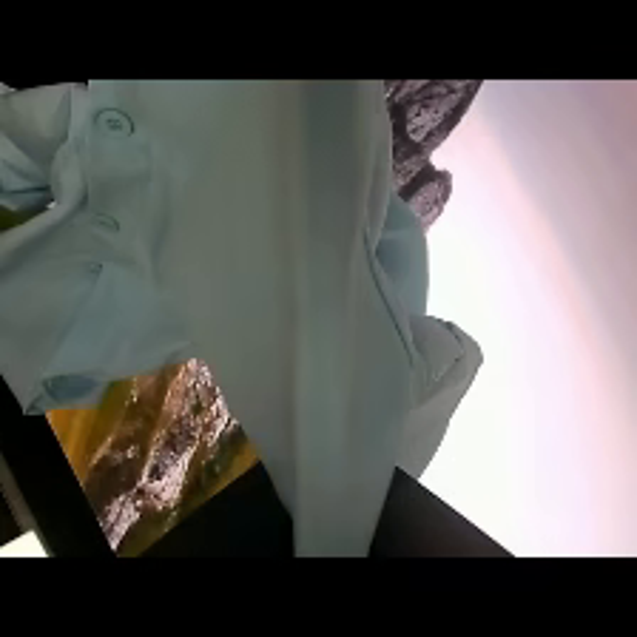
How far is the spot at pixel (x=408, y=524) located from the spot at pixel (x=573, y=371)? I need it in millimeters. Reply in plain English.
roughly 467 millimetres

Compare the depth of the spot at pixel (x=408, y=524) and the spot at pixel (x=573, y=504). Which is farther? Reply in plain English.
The spot at pixel (x=573, y=504), by depth.

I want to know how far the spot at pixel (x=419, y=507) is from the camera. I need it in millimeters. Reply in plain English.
122 millimetres, roughly.

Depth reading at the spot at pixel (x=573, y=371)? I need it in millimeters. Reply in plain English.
Somewhere near 526 millimetres.

